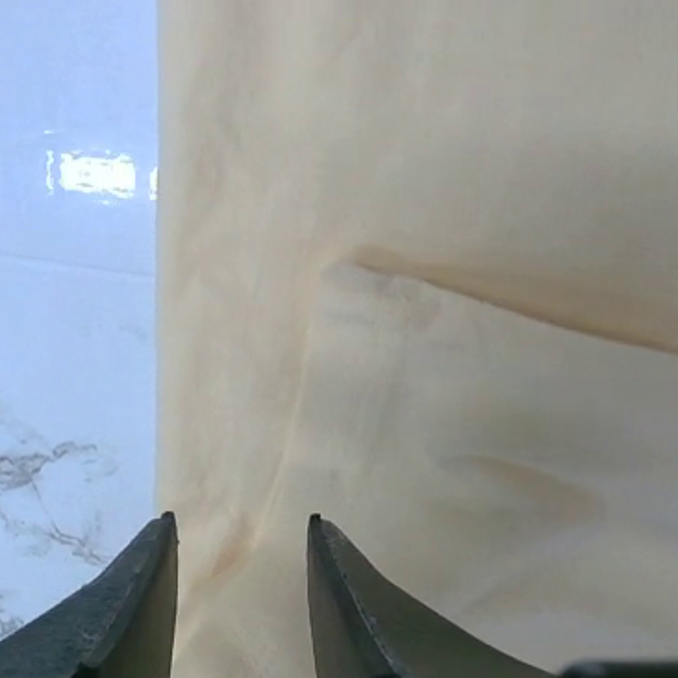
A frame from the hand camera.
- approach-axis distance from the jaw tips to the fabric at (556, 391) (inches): 1.3
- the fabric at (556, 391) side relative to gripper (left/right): right
